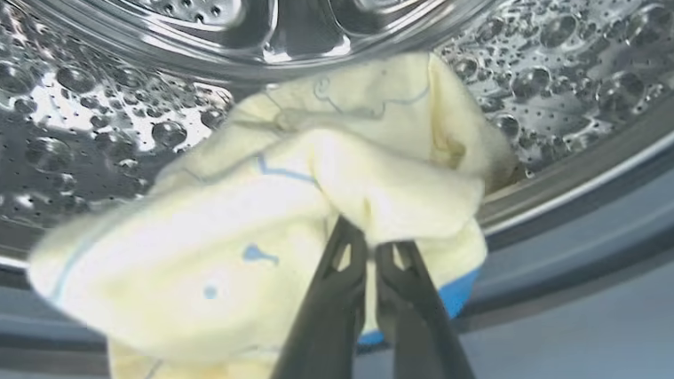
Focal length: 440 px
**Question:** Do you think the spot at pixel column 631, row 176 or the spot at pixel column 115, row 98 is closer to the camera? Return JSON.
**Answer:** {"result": "spot at pixel column 631, row 176"}

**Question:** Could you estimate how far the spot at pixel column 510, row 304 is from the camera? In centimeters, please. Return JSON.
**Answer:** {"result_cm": 13.7}

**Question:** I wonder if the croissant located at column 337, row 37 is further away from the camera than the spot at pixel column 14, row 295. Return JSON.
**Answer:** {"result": null}

